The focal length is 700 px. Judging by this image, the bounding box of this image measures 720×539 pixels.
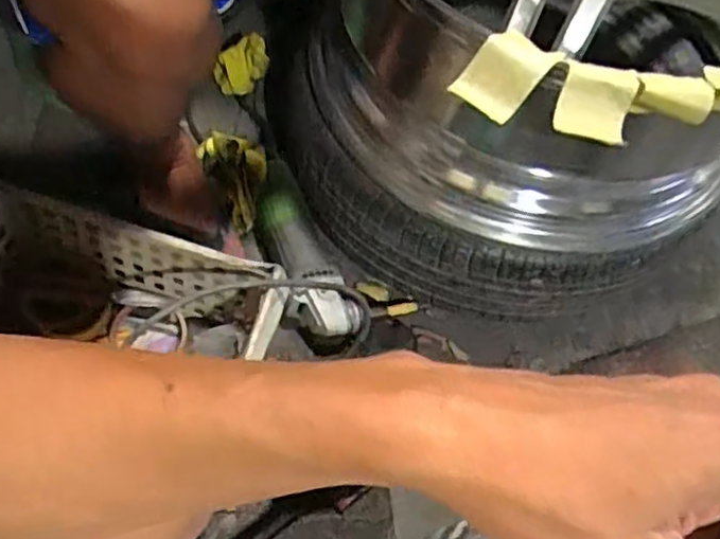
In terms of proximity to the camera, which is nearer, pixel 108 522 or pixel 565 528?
pixel 565 528

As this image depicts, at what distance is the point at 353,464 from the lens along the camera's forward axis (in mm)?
218

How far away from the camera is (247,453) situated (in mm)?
223

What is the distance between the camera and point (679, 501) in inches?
8.44

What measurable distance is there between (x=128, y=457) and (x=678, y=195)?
2.148ft

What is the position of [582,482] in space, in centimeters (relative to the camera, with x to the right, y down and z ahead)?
(6.3, 6.2, 21.3)

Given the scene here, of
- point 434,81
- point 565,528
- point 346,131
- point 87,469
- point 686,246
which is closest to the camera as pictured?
point 565,528

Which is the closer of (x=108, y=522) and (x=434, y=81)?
(x=108, y=522)

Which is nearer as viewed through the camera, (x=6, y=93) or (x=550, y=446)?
(x=550, y=446)

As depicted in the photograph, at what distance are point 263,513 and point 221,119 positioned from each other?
0.567m

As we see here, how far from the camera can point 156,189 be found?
814 mm

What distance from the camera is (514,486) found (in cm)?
21.0

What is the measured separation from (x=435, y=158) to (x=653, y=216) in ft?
0.721

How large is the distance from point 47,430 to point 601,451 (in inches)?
7.19

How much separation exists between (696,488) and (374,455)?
9.1cm

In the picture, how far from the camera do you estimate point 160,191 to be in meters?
0.814

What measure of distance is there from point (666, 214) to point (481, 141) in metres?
0.195

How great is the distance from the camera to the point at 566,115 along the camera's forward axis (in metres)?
0.520

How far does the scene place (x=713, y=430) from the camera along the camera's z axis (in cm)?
22.0

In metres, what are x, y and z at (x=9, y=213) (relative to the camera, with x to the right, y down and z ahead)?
(-0.393, -0.063, 0.739)

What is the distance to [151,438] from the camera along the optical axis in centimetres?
22.7

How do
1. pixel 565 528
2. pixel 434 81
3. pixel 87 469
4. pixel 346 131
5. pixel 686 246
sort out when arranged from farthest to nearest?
pixel 686 246 → pixel 346 131 → pixel 434 81 → pixel 87 469 → pixel 565 528

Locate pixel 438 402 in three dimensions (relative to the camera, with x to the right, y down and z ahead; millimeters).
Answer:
(23, 41, 220)
